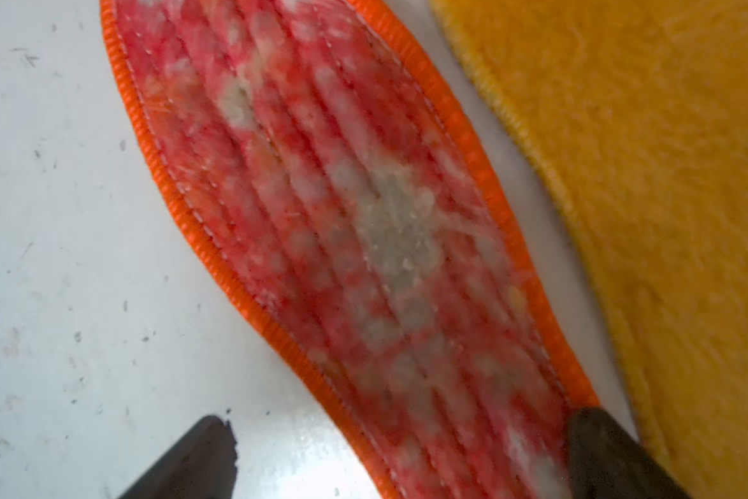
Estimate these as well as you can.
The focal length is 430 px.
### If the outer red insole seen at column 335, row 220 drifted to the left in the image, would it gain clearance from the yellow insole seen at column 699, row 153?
yes

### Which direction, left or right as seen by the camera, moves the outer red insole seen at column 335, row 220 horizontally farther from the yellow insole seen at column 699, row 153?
left

